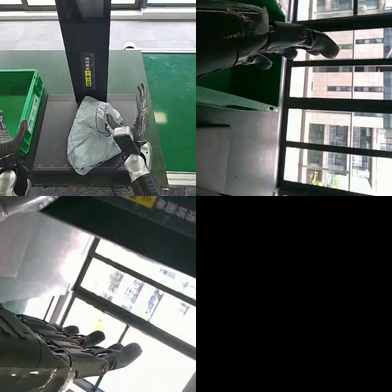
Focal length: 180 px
What distance is there between the surface at (380, 180) and the surface at (352, 137)? Use meters. Answer in JSON.
Answer:
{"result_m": 0.50}
Looking at this photo, would you say the surface at (352, 137) is nearer to the camera than the box wall at (238, 87)? Answer in JSON.
Answer:
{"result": false}
For this image, determine the depth of the surface at (380, 180). Use meters. Answer in JSON.
Answer:
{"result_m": 1.84}
Is the surface at (337, 103) nearer than 1 m to the camera or not? Answer in JSON.
Answer:
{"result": false}
